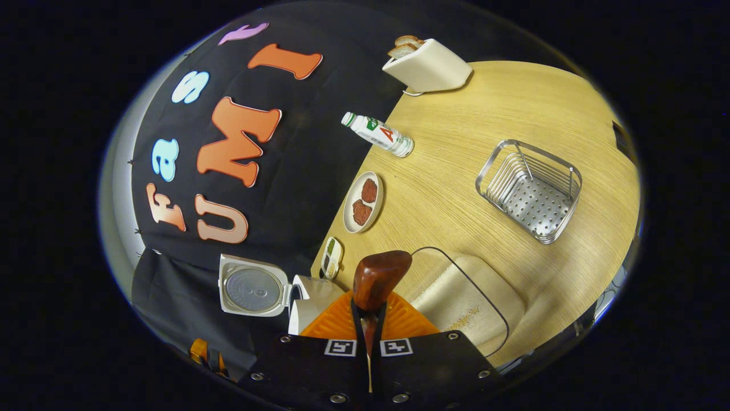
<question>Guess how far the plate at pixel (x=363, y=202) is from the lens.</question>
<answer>0.575 metres</answer>
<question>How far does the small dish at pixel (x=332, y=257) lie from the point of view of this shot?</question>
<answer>0.649 metres</answer>
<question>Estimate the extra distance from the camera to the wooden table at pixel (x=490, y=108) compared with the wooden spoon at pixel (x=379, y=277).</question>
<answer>0.144 metres</answer>
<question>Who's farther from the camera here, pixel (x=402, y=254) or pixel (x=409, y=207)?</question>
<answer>pixel (x=409, y=207)</answer>
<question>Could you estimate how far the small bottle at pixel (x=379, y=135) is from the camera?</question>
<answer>0.381 metres</answer>
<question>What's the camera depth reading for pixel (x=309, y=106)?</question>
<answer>0.569 metres</answer>
